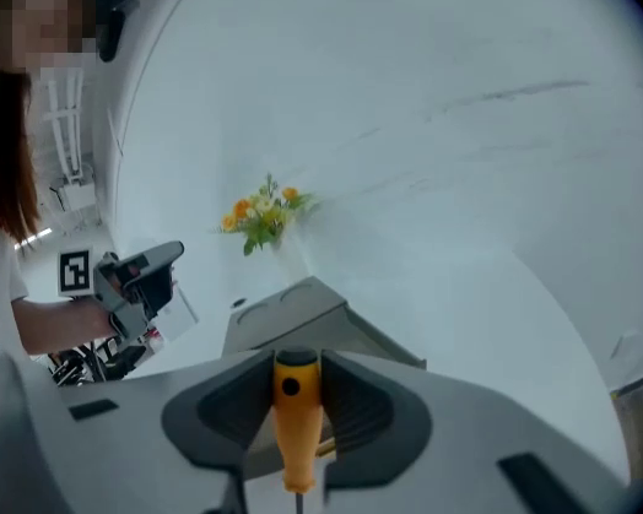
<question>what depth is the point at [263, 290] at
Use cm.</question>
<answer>68</answer>
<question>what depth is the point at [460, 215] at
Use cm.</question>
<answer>32</answer>
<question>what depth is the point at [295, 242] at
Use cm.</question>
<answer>46</answer>
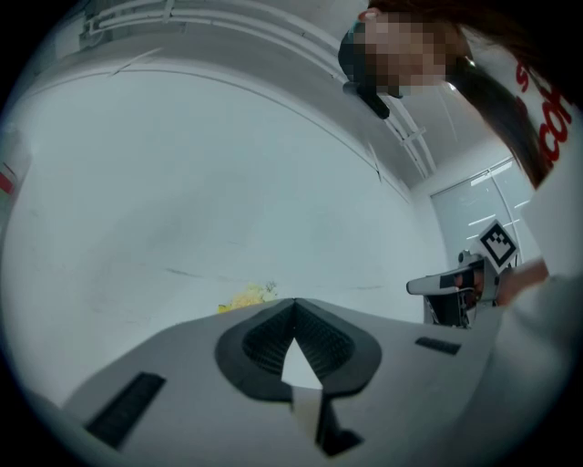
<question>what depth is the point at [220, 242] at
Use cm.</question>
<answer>35</answer>
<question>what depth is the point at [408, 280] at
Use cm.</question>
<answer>89</answer>
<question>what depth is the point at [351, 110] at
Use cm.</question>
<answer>136</answer>
